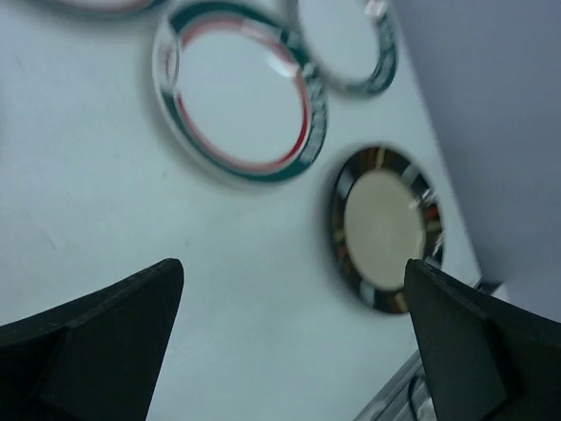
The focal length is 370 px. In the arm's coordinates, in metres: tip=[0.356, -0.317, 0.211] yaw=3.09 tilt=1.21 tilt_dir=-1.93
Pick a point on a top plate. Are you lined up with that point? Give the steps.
Top plate: at (124, 7)
Going straight down, the gripper lands at: (152, 289)
Error right in the image ≈ -0.047 m
Error up in the image ≈ 0.228 m
Image right, in the arm's axes = (cos(yaw), sin(yaw)) = (cos(3.09), sin(3.09)) = (-0.999, 0.052)
Image up, in the arm's axes = (-sin(yaw), cos(yaw)) = (-0.052, -0.999)
Move = error right · image right + error up · image up = -0.047 · (-0.999, 0.052) + 0.228 · (-0.052, -0.999) = (0.035, -0.230) m
Target = tip + move = (0.356, -0.317) + (0.035, -0.230) = (0.391, -0.547) m
Distance to move = √(0.035² + (-0.230)²) = 0.233 m
Lined up (within 0.02 m)? 0.233 ≥ 0.02, so no
